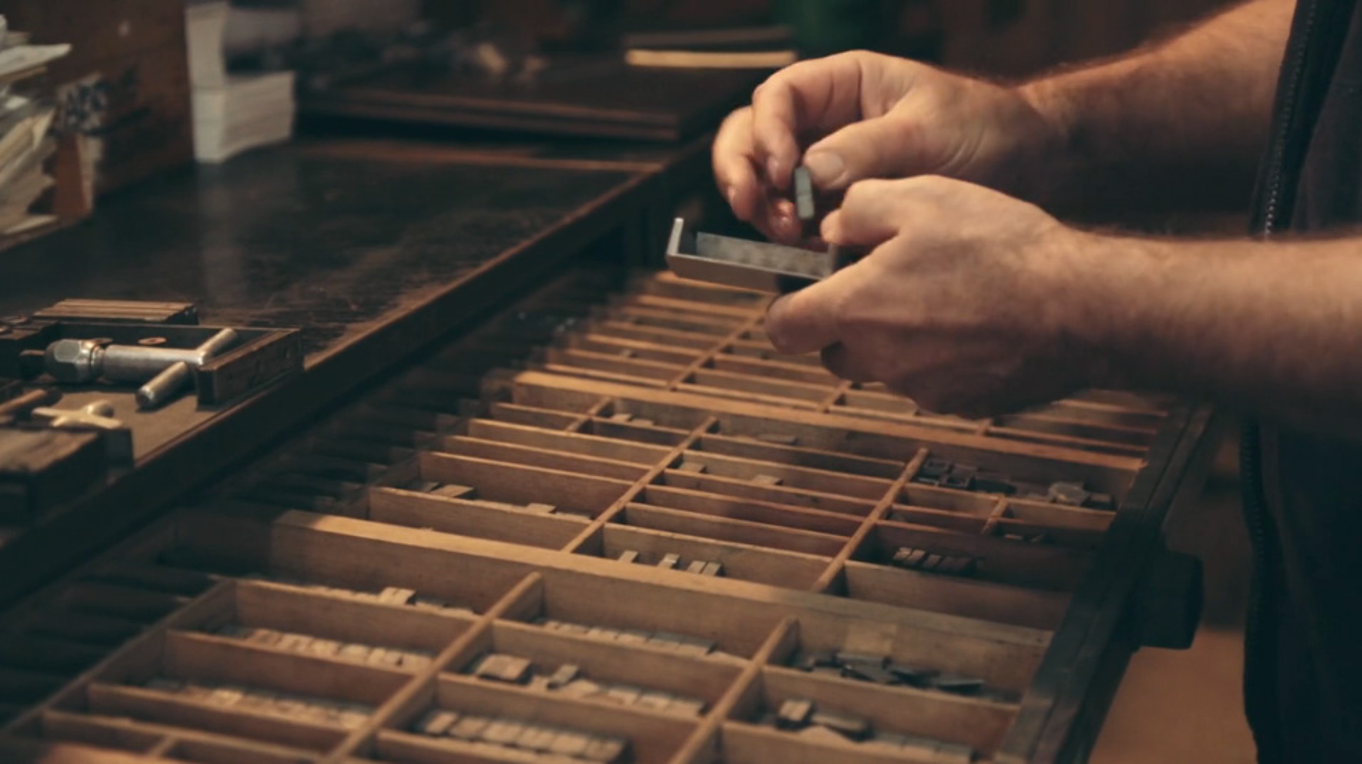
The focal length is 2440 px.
<question>What is the depth value of the metal tool @ (133, 364), in cm?</question>
<answer>103 centimeters</answer>
<question>What is the distance between the camera and the composing stick @ (745, 261), in cm?</question>
<answer>106 centimeters</answer>
<question>In three-dimensional space, how far apart are the metal tool @ (133, 364) and the composing stick @ (745, 261), in cm?</question>
<answer>26 centimeters</answer>
